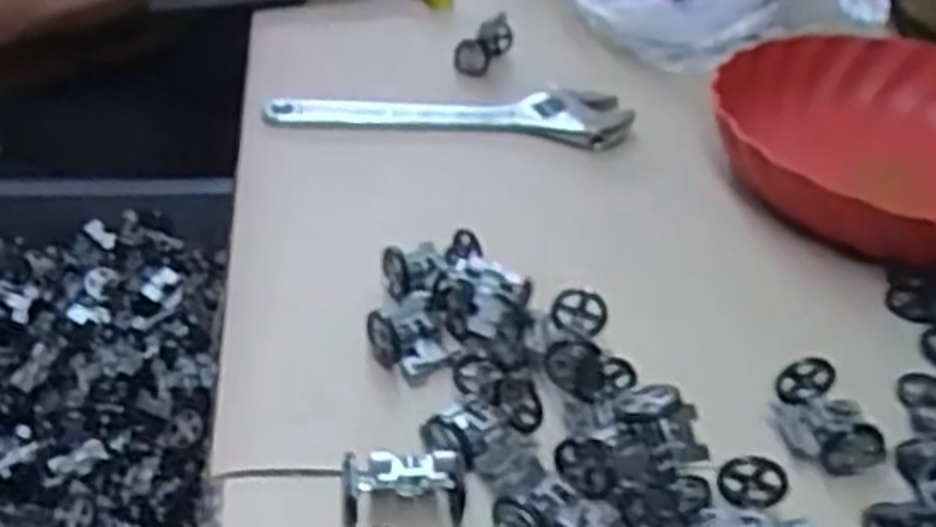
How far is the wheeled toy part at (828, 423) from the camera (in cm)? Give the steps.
Edges: (782, 369), (859, 473)
Real size: about 5.8 cm
Apparent size = sqrt((859 - 782)^2 + (473 - 369)^2) = 129 px
Focal length: about 1020 px
Distance from the camera = focal length * real size / apparent size = 1020 * 5.8 / 129 = 45.9 cm
